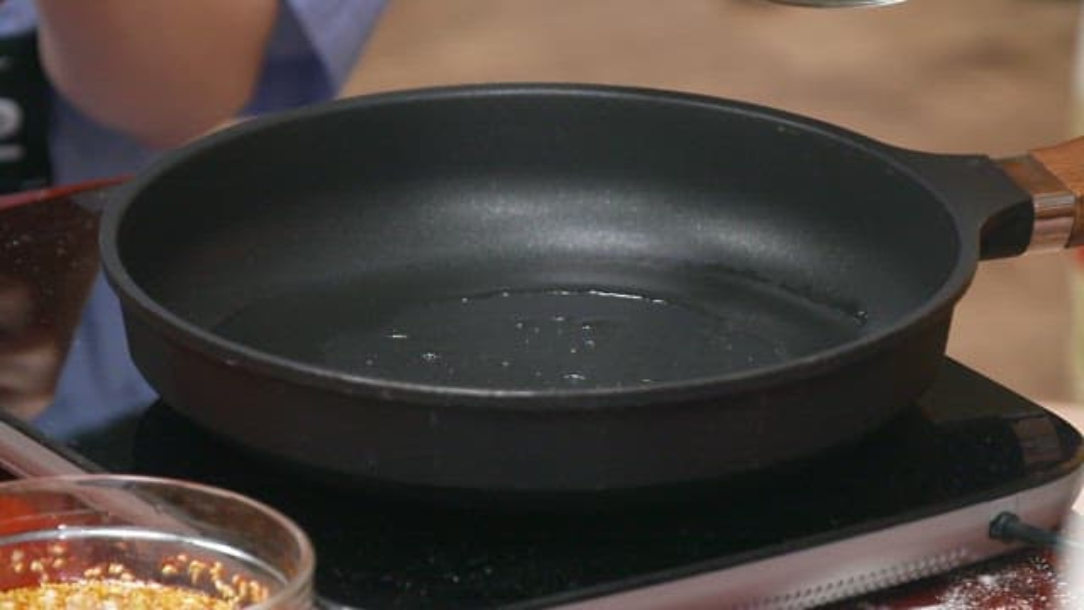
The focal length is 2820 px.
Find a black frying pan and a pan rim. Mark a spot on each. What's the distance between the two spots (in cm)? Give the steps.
Black frying pan: at (549, 282), depth ~ 103.4 cm
Pan rim: at (532, 395), depth ~ 81.7 cm
Difference in the image plane ~ 3.5 cm
Depth difference = 103.4 - 81.7 = 21.7 cm
Straight-line distance = sqrt(difference in the image plane**2 + depth difference**2) = sqrt(3.5**2 + 21.7**2) = 22.0 cm
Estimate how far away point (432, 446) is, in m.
0.833
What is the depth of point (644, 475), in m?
0.837
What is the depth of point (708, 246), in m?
1.067
